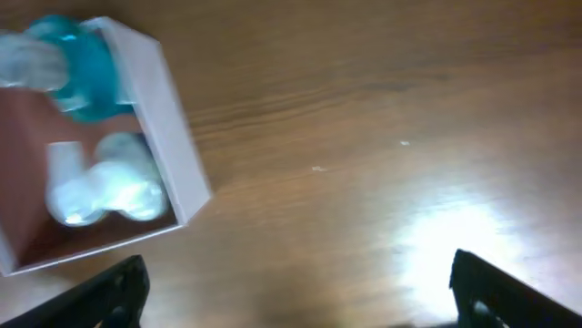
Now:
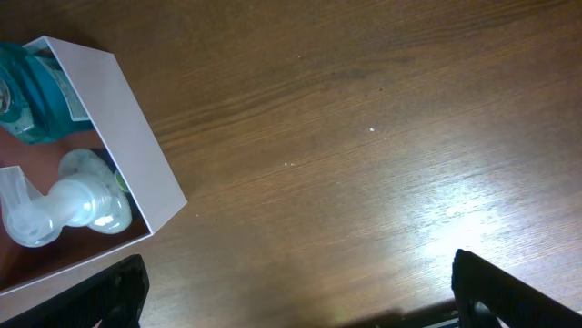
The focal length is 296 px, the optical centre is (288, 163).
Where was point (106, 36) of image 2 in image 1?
[151, 24]
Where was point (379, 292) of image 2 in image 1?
[393, 306]
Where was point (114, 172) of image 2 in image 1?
[150, 160]
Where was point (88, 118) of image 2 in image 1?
[129, 103]
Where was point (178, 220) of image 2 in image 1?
[200, 214]
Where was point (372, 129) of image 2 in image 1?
[403, 143]
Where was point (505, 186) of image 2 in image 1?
[529, 211]
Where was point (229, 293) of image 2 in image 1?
[242, 293]
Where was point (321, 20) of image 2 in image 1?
[366, 30]
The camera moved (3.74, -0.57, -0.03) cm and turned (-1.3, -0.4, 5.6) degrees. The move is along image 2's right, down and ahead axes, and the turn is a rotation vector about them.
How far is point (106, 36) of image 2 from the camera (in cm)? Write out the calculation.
Same point in image 1: (151, 24)
Lens distortion: small
Without the rotation = (151, 24) rotated by (1.3, 0.4, -5.6) degrees = (139, 30)
Parallax in x = 139 - 106 = 33 px
Pixels from centre = 139 - 288 = -149 px
Depth = (focal length · move right - pixels from centre · move ahead) / parallax = (296 · 3.74 - (-149) · (-0.03)) / 33 = (1107.04 - 4.47) / 33 = 1102.57 / 33 = 33.4 cm
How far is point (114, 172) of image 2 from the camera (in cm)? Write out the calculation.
Same point in image 1: (150, 160)
Lens distortion: small
Without the rotation = (150, 160) rotated by (1.3, 0.4, -5.6) degrees = (153, 167)
Parallax in x = 153 - 114 = 39 px
Pixels from centre = 153 - 288 = -135 px
Depth = (focal length · move right - pixels from centre · move ahead) / parallax = (296 · 3.74 - (-135) · (-0.03)) / 39 = (1107.04 - 4.05) / 39 = 1102.99 / 39 = 28.3 cm
